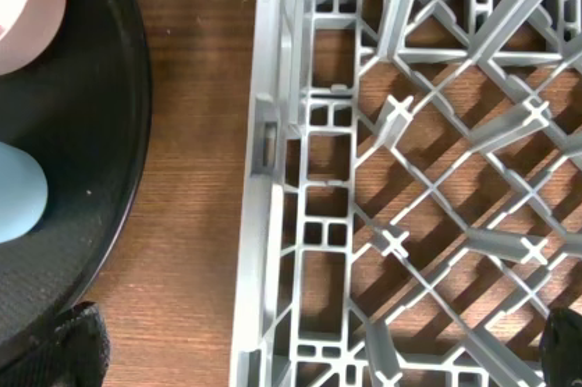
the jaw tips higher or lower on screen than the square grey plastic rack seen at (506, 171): lower
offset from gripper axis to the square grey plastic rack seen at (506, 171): 10.3cm right and 3.7cm down
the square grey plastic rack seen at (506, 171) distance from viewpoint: 24.9cm
